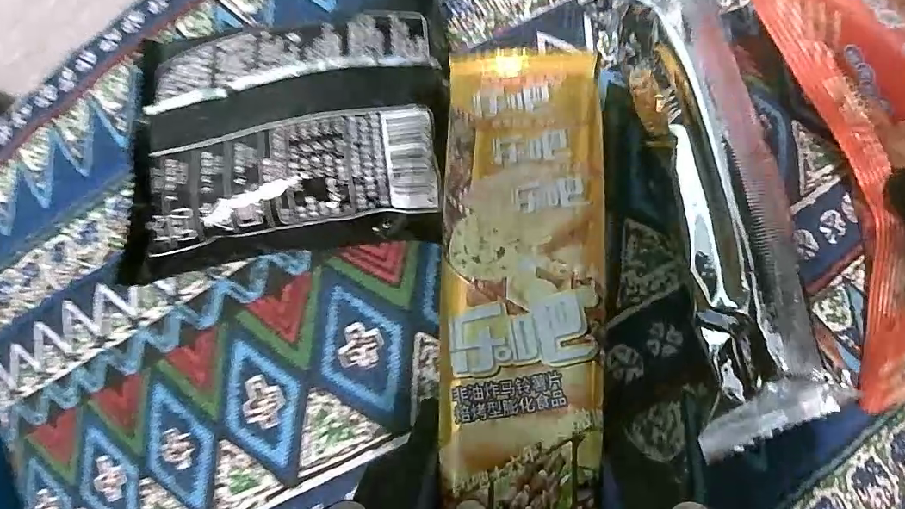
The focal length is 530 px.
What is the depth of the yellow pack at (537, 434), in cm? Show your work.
True span ≈ 3.1 cm
Edges: (440, 433), (600, 436)
Span in pixels = √((600 - 440)² + (436 - 433)²) = 160 px
Depth = focal length × true span / span in pixels = 530 × 3.1 / 160 = 10.3 cm
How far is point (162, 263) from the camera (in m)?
0.13
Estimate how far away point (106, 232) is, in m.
0.15
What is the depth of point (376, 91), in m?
0.14
